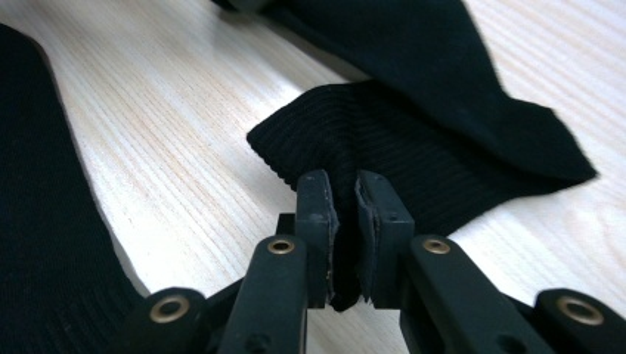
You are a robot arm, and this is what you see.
Is the spot at column 67, row 176 nearer than 3 inches to the camera or not?
No.
Please report the distance between the lens and the spot at column 510, row 160. In inches, please.
4.3
In this picture, how far from the camera is the spot at column 412, row 73? In inches, please.
5.2
From the camera, how far is the spot at column 592, row 112? In inches, please.
5.8
What is the distance between the spot at column 412, row 73 and the spot at column 67, row 176, measured point to point? In inches, please.
5.7
What's the straight distance from the spot at column 544, row 266 over to the spot at column 52, row 67? In inches, please.
9.0
Camera distance of the spot at column 598, row 152? In inches, please.
5.5
